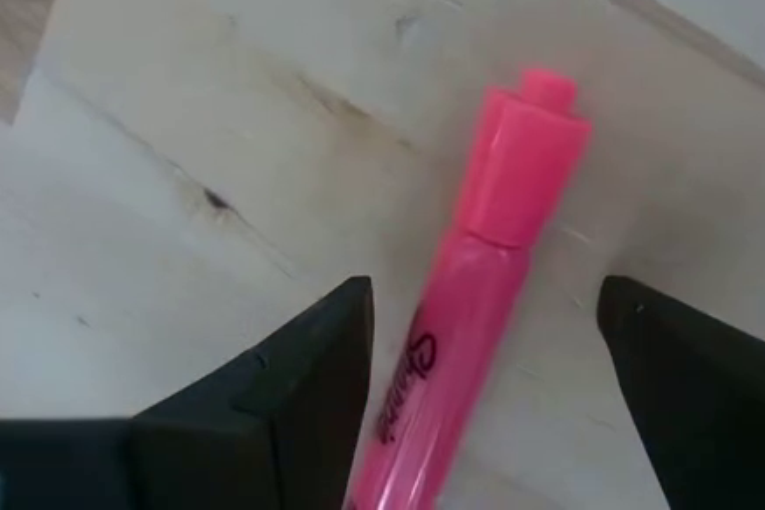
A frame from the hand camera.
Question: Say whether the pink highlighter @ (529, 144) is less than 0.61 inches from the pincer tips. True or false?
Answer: false

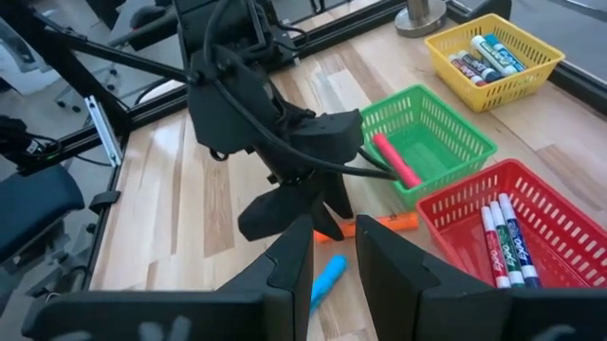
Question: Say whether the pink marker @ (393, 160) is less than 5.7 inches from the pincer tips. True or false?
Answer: false

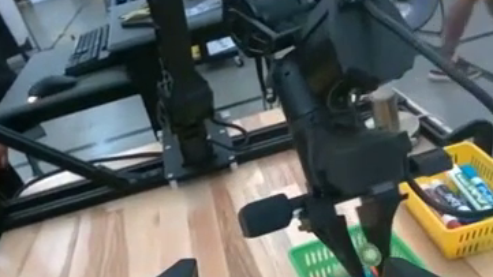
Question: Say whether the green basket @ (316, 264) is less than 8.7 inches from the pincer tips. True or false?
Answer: false

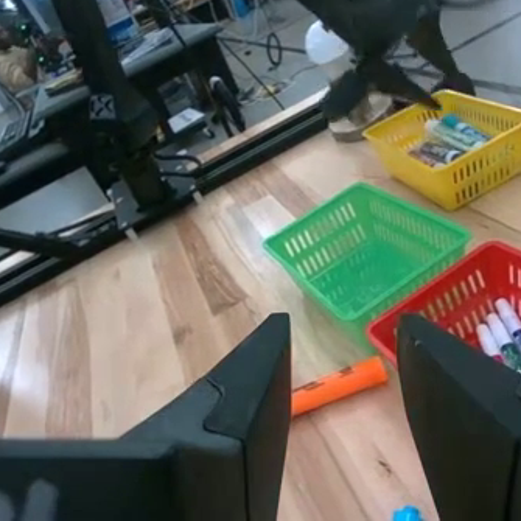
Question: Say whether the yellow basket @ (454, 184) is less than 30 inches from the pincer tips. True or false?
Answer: true

